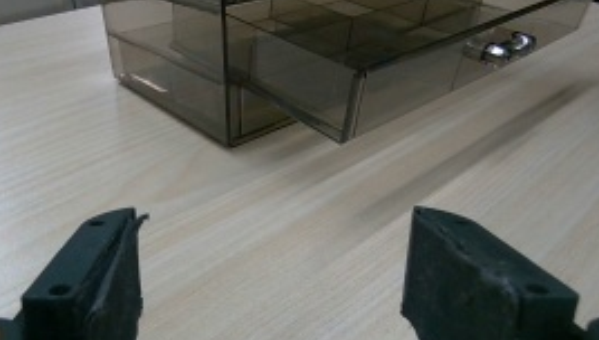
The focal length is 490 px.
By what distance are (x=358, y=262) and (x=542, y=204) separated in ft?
0.334

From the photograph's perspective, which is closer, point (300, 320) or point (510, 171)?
point (300, 320)

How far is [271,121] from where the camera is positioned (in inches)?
11.37

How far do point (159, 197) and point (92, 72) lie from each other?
0.611 ft

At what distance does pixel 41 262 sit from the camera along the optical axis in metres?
0.186

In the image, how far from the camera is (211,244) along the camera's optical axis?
0.203 meters

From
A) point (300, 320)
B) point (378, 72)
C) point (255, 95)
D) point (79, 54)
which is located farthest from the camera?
point (79, 54)

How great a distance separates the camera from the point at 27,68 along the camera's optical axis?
368 millimetres

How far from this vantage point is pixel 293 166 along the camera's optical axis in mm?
263

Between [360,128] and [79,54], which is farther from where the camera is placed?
[79,54]

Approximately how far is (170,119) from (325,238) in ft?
0.463

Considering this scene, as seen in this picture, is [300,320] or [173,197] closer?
[300,320]

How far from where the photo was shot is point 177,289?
0.180 m

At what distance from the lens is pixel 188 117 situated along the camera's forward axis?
0.959ft

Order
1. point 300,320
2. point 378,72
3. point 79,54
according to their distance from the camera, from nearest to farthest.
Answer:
point 300,320, point 378,72, point 79,54

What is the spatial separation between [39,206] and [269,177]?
0.115 m

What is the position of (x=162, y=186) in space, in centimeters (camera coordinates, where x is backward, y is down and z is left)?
(-23.8, 0.8, 7.0)

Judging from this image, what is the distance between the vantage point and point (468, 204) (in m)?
0.242

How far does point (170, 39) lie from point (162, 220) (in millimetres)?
117

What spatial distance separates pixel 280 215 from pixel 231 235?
2.7 cm

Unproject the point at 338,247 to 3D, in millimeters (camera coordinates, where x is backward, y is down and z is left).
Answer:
(-209, 33, -16)

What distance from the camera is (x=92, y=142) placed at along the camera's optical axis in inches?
10.73

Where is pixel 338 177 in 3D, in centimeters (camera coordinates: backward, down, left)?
(-25.6, 0.4, -1.9)
